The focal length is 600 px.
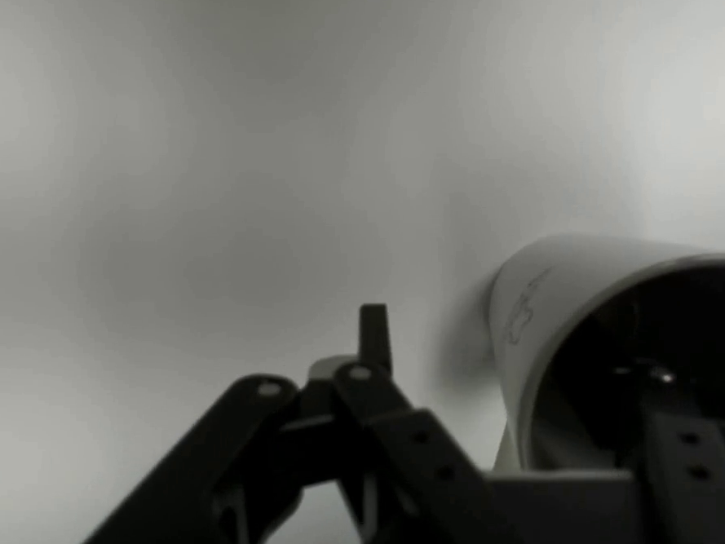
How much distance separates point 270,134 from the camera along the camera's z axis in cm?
25.2

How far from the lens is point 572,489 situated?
9.4cm

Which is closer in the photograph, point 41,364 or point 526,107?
point 526,107

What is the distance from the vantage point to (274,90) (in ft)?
0.82

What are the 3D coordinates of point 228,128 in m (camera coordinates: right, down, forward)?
(-0.056, -0.061, 0.253)

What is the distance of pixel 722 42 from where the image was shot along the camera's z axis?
0.23 m

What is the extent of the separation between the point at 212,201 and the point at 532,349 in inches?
6.21

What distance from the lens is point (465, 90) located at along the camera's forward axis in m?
0.24

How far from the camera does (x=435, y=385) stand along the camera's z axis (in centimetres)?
26.9

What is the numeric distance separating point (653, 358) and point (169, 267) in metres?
0.21

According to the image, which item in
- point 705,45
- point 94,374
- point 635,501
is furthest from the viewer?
point 94,374

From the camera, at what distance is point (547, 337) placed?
0.15 metres

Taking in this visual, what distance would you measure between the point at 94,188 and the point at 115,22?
0.230 ft

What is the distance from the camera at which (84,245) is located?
267mm

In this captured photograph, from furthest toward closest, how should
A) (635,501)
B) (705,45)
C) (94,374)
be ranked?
(94,374), (705,45), (635,501)

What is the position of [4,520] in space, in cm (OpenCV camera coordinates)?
(-17.7, 12.3, 29.8)

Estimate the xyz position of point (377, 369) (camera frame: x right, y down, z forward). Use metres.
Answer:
(0.003, 0.021, 0.128)

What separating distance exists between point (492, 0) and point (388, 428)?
19.7 cm

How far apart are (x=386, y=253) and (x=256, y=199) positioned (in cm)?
6.1

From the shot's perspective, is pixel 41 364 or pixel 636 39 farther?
pixel 41 364

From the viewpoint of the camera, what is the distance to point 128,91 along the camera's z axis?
0.831 feet

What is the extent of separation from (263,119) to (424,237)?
0.08 metres

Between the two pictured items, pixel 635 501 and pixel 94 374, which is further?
pixel 94 374
